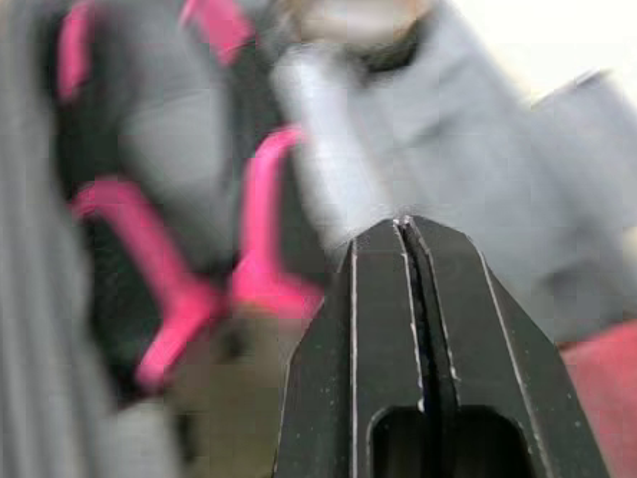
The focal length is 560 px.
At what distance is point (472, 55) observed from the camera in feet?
0.502

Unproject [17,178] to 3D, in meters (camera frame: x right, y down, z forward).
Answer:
(-0.063, -0.013, 0.120)

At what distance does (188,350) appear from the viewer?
0.110 m

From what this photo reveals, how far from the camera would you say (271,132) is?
13.5 cm

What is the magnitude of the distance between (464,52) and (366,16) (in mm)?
30

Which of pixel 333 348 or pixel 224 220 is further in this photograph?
pixel 224 220

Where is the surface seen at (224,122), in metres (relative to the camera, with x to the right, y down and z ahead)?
(-0.024, -0.030, 0.144)

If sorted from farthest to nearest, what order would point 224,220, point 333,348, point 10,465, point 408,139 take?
point 408,139 > point 224,220 > point 10,465 > point 333,348

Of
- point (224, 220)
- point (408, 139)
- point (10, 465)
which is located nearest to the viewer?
point (10, 465)

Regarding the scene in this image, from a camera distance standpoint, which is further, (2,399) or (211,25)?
(211,25)

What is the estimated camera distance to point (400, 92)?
0.501 feet

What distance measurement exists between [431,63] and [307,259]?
0.073 metres

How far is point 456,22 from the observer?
0.514 ft

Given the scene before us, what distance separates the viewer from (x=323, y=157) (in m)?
0.132

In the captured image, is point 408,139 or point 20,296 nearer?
point 20,296

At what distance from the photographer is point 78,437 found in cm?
10.0

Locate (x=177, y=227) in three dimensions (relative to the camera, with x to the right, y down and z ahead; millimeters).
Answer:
(-31, -3, 124)

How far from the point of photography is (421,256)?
74 millimetres

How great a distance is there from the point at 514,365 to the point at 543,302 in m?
0.070

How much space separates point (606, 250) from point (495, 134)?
0.040 metres

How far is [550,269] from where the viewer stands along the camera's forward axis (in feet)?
0.419

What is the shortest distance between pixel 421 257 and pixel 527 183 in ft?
0.249

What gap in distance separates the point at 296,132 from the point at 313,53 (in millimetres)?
28
